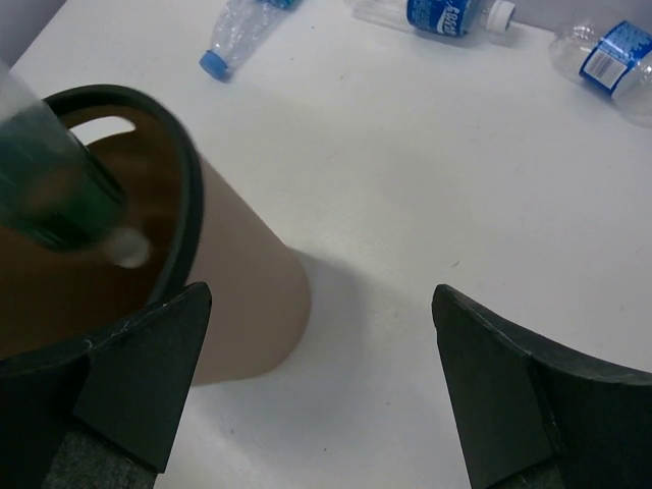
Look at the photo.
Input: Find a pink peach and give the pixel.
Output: I don't see the pink peach anywhere in the frame.
Input: From the camera's viewpoint, is the surface at x=252, y=369 closer in than the bin at x=245, y=307? True or false?
Output: false
